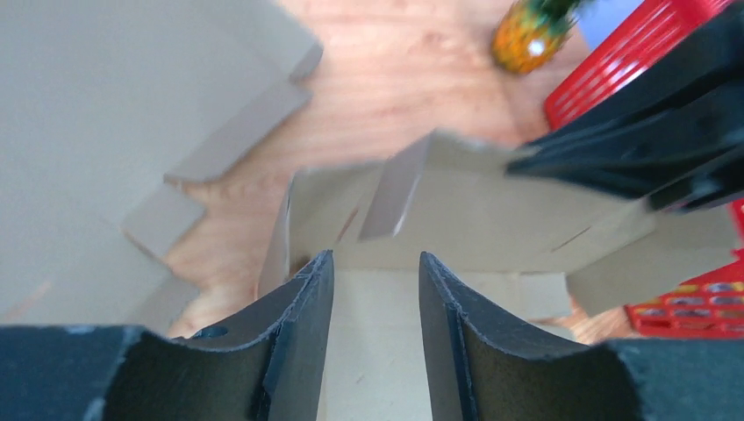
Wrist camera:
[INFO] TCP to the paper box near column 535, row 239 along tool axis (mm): 142
